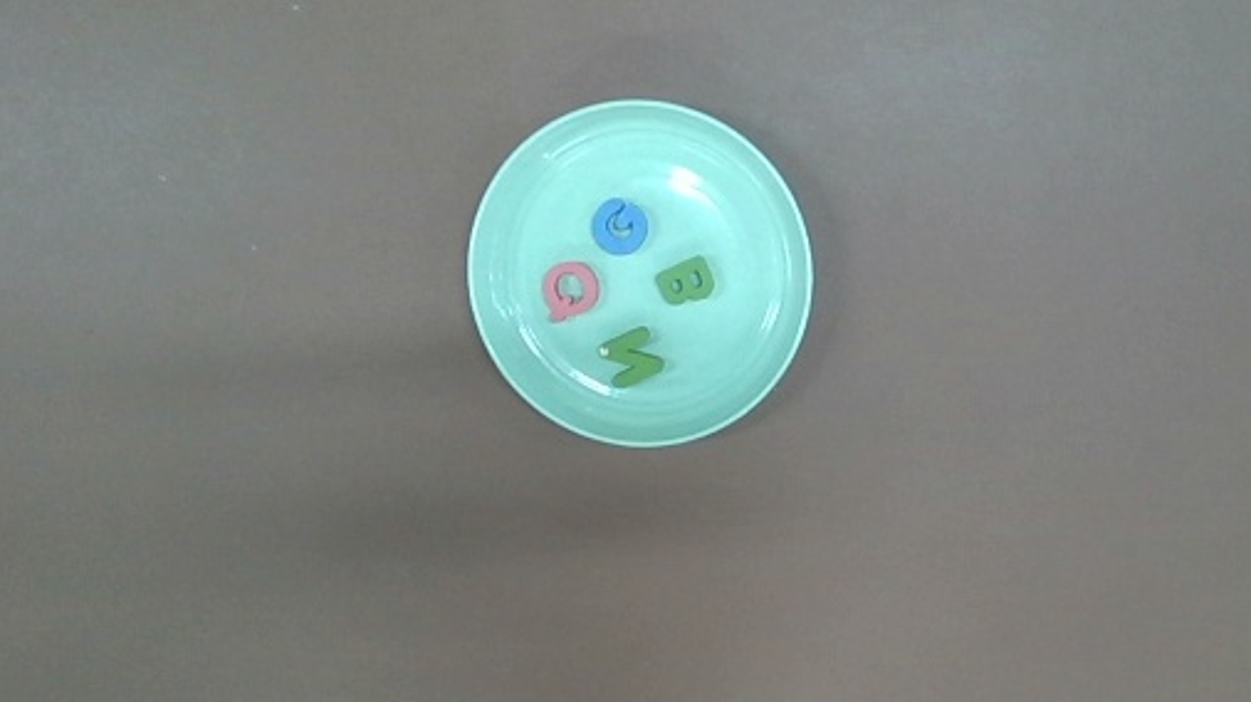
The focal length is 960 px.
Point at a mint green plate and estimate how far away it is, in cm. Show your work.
Location: (639, 260)
Endpoints: (516, 150), (763, 397)
Size in pixels = √((763 - 516)² + (397 - 150)²) = 349 px
Actual size ≈ 19.8 cm
Distance = focal length · actual size / size in pixels = 960 · 19.8 / 349 = 54.5 cm
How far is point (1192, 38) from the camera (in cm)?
54.1
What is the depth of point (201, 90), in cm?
54.9
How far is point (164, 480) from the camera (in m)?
0.607
